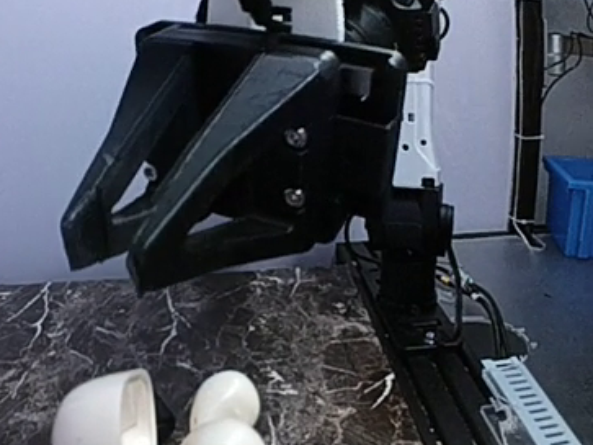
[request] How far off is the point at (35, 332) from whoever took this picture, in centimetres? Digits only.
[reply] 58.4
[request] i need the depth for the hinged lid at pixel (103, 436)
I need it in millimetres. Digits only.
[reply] 73
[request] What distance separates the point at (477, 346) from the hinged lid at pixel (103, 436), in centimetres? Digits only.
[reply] 52.0
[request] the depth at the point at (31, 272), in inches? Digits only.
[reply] 31.4
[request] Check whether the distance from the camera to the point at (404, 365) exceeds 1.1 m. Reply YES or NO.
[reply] NO
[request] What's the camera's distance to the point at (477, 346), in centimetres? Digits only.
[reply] 53.8
